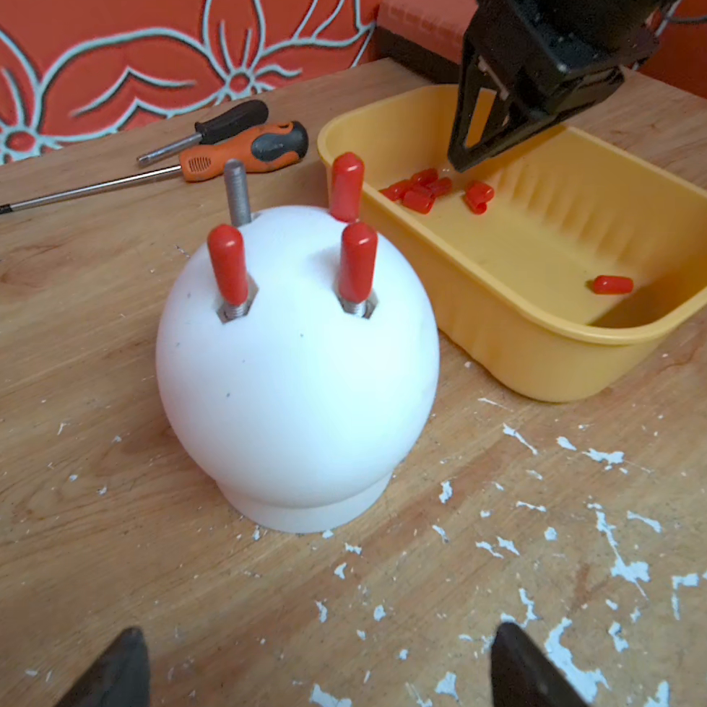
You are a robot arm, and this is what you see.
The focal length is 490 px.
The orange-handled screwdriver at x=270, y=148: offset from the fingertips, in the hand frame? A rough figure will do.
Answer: Expressed in the hand's own frame, the displacement to the orange-handled screwdriver at x=270, y=148 is 4 cm to the left, 6 cm up and 38 cm forward.
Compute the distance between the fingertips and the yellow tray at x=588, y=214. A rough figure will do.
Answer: Distance from the claw tips to the yellow tray at x=588, y=214 is estimated at 35 cm.
